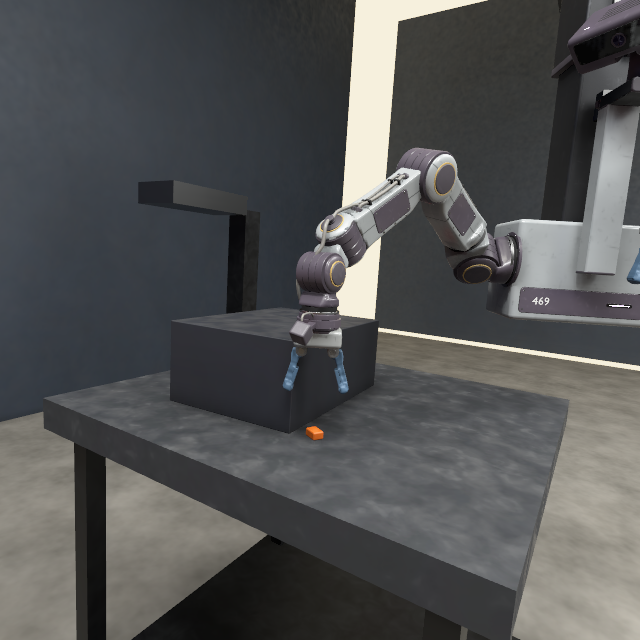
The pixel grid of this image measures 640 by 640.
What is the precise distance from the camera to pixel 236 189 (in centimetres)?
400.5

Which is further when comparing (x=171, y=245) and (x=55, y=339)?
(x=171, y=245)

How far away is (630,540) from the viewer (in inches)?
72.13

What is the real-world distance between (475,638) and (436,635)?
0.843 m

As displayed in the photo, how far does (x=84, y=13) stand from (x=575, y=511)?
12.480 ft

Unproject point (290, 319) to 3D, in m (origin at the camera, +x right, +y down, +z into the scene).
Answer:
(-0.064, -0.001, 0.979)

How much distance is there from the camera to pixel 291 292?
16.113ft

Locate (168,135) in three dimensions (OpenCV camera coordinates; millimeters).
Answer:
(-1121, -1365, 3338)

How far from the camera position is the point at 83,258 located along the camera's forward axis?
2.912 meters

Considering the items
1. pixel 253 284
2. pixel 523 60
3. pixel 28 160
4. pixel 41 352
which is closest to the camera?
pixel 253 284

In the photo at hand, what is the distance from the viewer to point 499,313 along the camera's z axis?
3.300ft

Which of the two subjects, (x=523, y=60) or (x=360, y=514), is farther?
(x=523, y=60)

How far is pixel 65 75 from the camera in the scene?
268.1cm

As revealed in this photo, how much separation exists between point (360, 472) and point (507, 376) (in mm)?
4293

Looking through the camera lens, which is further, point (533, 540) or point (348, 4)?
point (348, 4)

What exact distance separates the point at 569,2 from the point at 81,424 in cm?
128.4

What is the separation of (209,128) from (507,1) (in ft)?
15.783

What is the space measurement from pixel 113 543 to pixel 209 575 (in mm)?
399

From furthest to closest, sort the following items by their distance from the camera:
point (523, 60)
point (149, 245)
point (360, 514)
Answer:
point (523, 60) → point (149, 245) → point (360, 514)

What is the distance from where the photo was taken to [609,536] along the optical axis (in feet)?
6.073

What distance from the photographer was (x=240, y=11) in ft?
12.412

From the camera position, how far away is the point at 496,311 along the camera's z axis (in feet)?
3.357

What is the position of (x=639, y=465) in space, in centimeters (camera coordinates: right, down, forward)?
(182.0, 82.9, 257.0)
